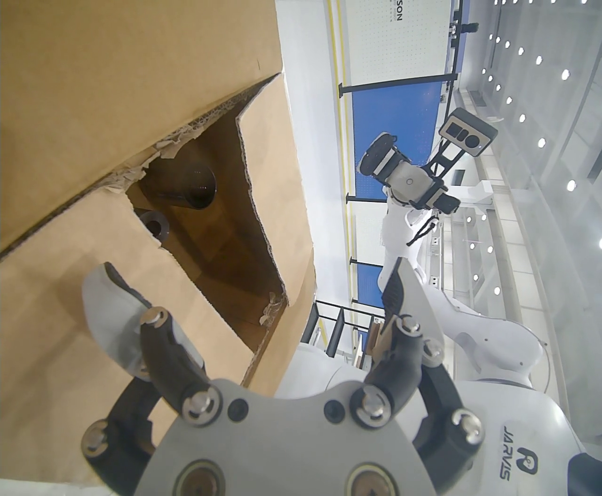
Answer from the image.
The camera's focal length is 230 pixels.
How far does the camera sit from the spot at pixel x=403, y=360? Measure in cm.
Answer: Its depth is about 6.9 cm.
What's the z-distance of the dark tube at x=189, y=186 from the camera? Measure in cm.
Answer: 23.1 cm, roughly.
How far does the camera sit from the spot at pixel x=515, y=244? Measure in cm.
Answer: Around 468.3 cm.
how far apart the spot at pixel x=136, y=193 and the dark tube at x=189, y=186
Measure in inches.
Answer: Roughly 2.6 in.
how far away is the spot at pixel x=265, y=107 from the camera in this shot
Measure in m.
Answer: Roughly 0.166 m from the viewpoint.
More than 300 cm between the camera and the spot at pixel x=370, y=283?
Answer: Yes
